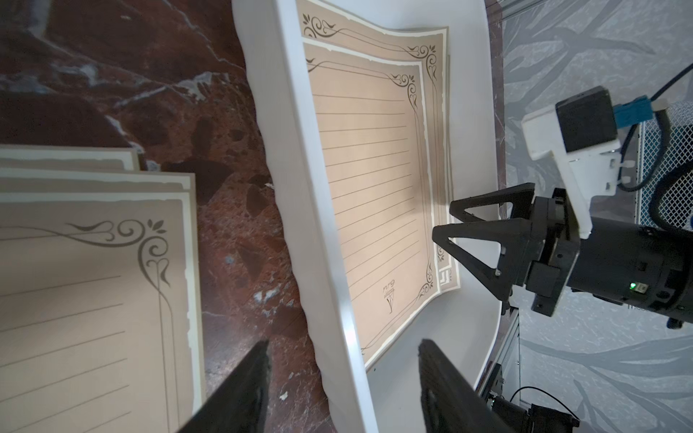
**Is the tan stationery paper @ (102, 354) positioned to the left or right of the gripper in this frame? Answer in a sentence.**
With respect to the fingers, the tan stationery paper @ (102, 354) is located on the left.

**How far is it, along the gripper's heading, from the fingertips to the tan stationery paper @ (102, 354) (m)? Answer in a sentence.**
Measured along the approach axis, the fingertips are short of the tan stationery paper @ (102, 354) by 0.006 m.

